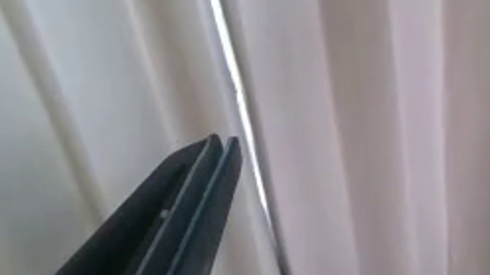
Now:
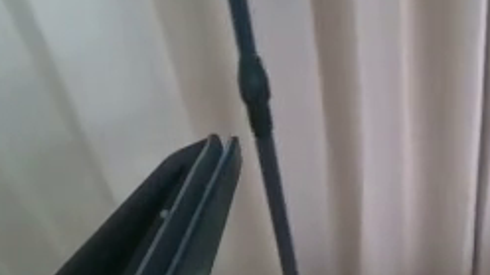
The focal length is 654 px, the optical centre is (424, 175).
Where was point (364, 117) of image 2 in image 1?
[87, 118]
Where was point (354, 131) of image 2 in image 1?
[79, 137]
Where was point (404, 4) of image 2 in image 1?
out of view
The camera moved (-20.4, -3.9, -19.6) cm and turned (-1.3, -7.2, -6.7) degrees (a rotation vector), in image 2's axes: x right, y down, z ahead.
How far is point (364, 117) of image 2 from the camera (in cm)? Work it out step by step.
Match in image 1: (87, 118)
Lens distortion: small
Without the rotation = (87, 118) rotated by (1.3, 7.2, 6.7) degrees = (193, 74)
Disparity in x = 193 − 364 = -171 px
Pixels from centre = 193 − 424 = -231 px
Depth = (focal length × move right − pixels from centre × move ahead) ÷ disparity = (654 × (-20.4) − (-231) × (-19.6)) ÷ (-171) = (-13341.6 − 4527.6) ÷ (-171) = -17869.2 ÷ (-171) = 104.5 cm
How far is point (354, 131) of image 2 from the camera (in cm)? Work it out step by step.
Match in image 1: (79, 137)
Lens distortion: small
Without the rotation = (79, 137) rotated by (1.3, 7.2, 6.7) degrees = (184, 91)
Disparity in x = 184 − 354 = -170 px
Pixels from centre = 184 − 424 = -240 px
Depth = (focal length × move right − pixels from centre × move ahead) ÷ disparity = (654 × (-20.4) − (-240) × (-19.6)) ÷ (-170) = (-13341.6 − 4704) ÷ (-170) = -18045.6 ÷ (-170) = 106.2 cm
